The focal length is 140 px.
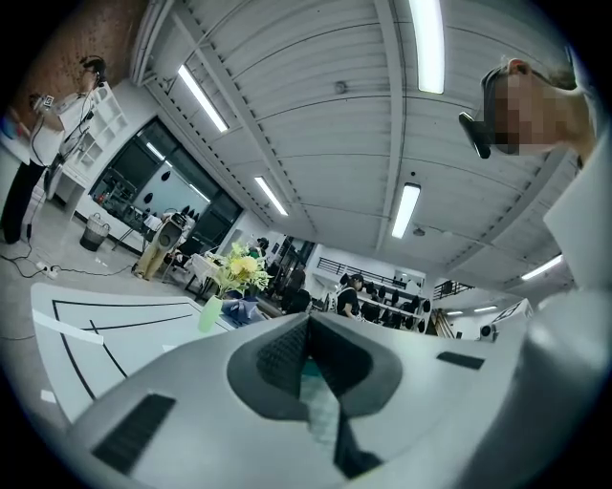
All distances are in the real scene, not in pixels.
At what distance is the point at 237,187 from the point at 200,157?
127.8 cm

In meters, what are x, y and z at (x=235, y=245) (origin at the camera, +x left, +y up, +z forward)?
(0.258, -0.009, 0.494)

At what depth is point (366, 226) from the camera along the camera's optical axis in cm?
306.8

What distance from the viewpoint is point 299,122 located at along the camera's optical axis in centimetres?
158.6

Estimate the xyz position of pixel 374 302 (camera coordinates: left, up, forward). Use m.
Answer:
(-1.374, -1.201, 2.659)

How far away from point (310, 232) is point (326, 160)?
2643mm

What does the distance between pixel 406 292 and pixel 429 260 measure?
120.9 cm

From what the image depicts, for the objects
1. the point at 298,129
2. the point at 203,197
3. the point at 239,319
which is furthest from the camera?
the point at 203,197

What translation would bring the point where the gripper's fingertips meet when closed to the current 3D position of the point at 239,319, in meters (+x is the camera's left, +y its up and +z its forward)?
(0.475, -0.478, 0.774)

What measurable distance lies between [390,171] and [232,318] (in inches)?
85.37

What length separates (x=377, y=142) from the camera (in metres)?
1.429

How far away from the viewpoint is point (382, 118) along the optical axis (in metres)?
1.153

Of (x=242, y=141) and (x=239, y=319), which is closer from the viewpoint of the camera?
(x=239, y=319)

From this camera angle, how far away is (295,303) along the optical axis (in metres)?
3.320

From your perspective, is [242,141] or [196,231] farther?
[196,231]

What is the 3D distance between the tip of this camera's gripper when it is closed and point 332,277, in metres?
4.842

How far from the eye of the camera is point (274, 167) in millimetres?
2398

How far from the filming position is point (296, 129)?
170.0 cm

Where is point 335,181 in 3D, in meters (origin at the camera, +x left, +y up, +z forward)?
(-0.486, 1.053, 2.331)

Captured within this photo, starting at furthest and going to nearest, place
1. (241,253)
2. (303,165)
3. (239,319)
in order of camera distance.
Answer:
(303,165), (239,319), (241,253)

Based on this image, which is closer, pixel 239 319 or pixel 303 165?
pixel 239 319

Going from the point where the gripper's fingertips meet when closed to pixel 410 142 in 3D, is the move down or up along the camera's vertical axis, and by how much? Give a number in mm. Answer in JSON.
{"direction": "up", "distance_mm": 1188}

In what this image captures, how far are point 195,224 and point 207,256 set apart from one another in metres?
1.398

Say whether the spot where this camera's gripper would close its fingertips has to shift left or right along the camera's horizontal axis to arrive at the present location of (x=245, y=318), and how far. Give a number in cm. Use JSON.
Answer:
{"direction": "left", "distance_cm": 43.2}

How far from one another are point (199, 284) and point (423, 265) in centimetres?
515.0

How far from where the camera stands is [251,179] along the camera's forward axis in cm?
329.2

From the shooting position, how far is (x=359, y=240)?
3751 millimetres
